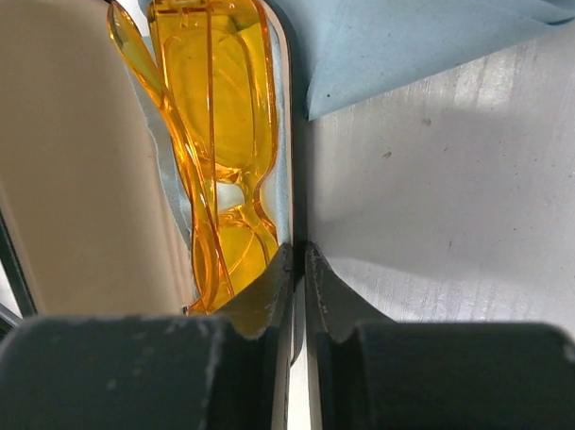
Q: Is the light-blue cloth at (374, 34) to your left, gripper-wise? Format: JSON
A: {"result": false}
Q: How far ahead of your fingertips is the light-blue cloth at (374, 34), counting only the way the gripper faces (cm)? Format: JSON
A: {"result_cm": 2.9}
